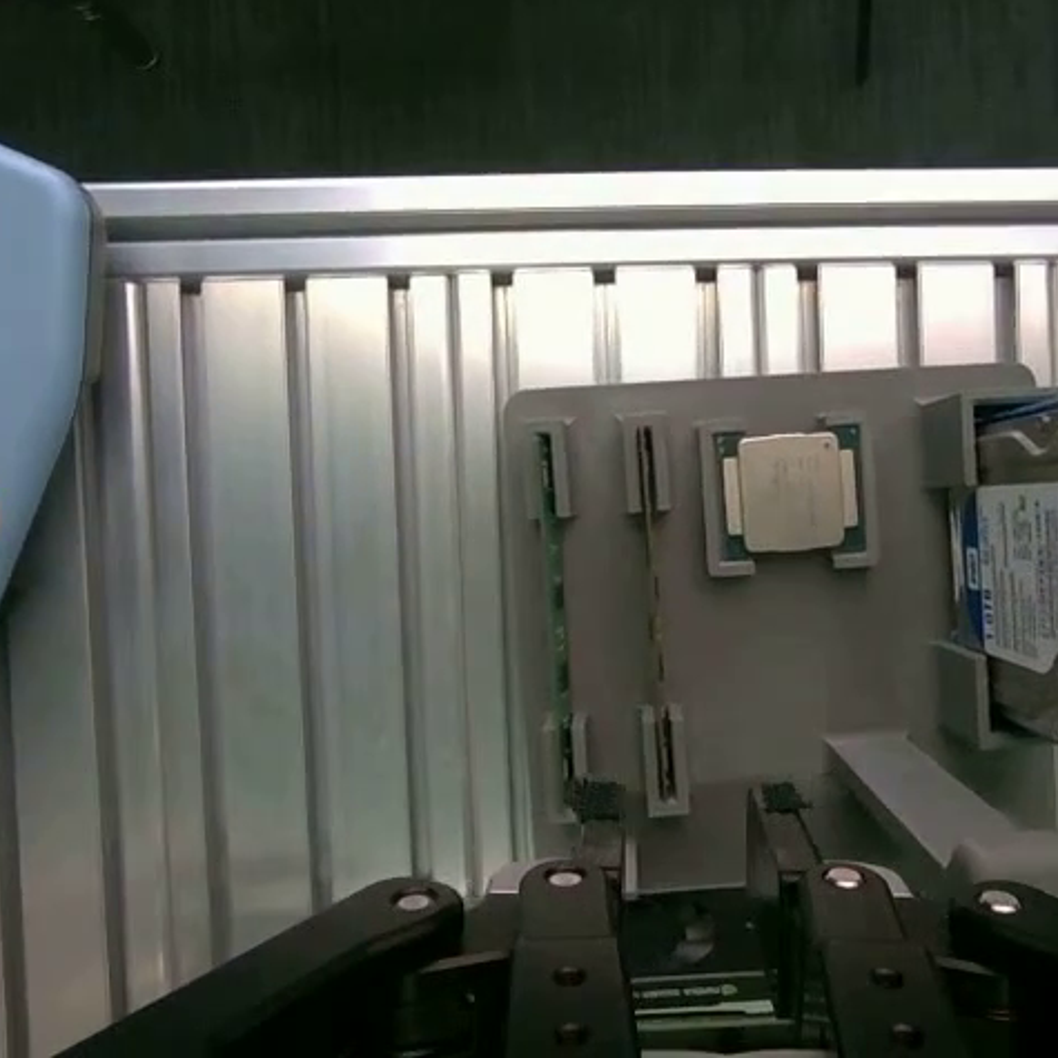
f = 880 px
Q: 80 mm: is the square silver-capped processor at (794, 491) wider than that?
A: no
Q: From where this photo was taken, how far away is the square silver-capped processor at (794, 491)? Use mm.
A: roughly 325 mm
